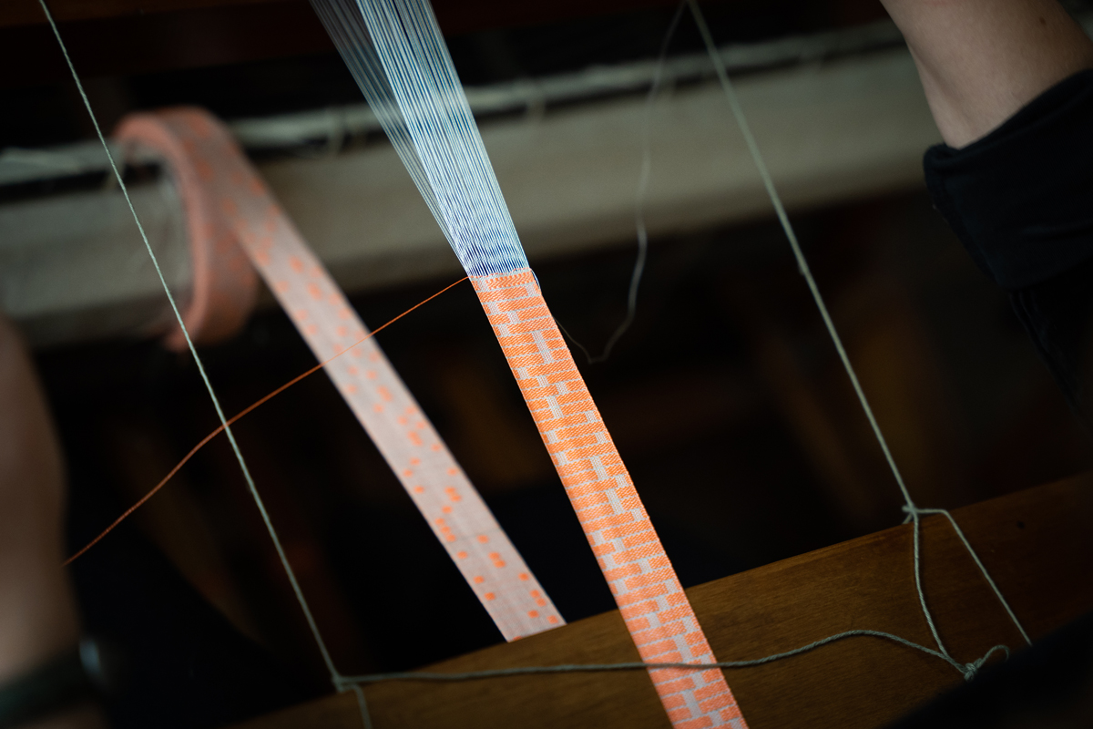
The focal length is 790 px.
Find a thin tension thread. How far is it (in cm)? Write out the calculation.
Pixel: (730, 663)
Edge pixels: (348, 680), (1004, 647)
Span in pixels = sqrt((1004 - 348)^2 + (680 - 647)^2) = 657 px
Real span: about 23.9 cm
Distance = focal length * real span / span in pixels = 790 * 23.9 / 657 = 28.7 cm
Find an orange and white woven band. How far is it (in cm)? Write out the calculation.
Pixel: (356, 371)
Edge pixels: (164, 113), (545, 629)
Span in pixels = sqrt((545 - 164)^2 + (629 - 113)^2) = 641 px
Real span: about 29.8 cm
Distance = focal length * real span / span in pixels = 790 * 29.8 / 641 = 36.7 cm
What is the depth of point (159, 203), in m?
0.458
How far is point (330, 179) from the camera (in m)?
0.519
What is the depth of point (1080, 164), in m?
0.296
